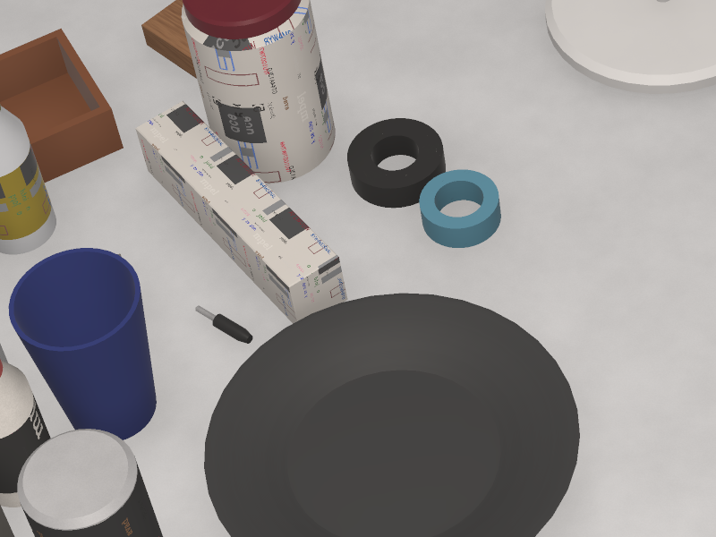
What distance is point (410, 487) from the camera at? A rough figure will do. Don't use digits.

One hundred twenty-seven centimetres

How far away from the viewer does the cup seen at (82, 314) sit? A rough figure will do. Don't use digits.

One hundred thirty-two centimetres

How far is the plug seen at (226, 326) located from the plate seen at (394, 426)? A rough figure will do. Don't use digits.

Fourteen centimetres

If you measured straight from point (691, 5) to the cup seen at (82, 314) with a ruler, what would you get? A rough figure will do. Don't use digits.

Forty-eight centimetres

